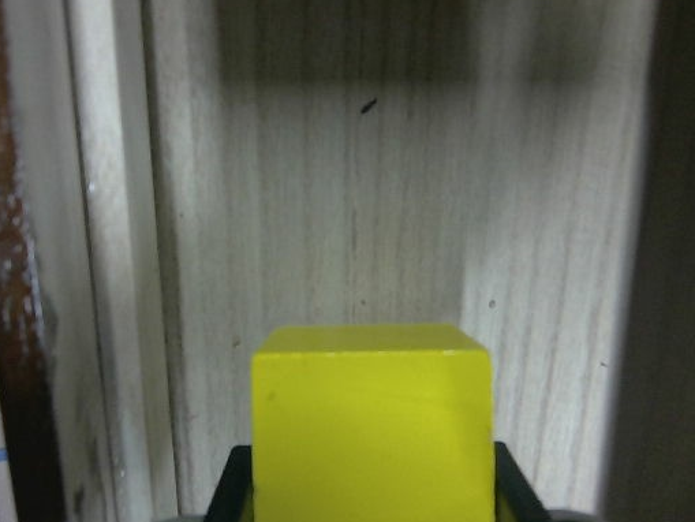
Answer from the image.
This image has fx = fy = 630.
The distance from the camera to pixel [145, 191] is sixteen centimetres.
Weighing pixel [85, 174] against pixel [518, 278] for camera distance, the nearer is pixel [85, 174].
The z-distance from the camera to pixel [478, 309] is twenty centimetres.
